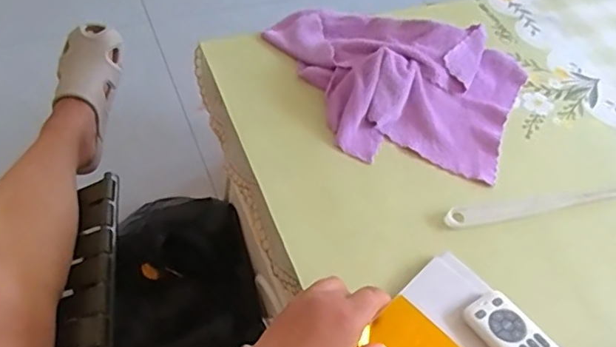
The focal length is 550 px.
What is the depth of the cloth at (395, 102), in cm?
63.1
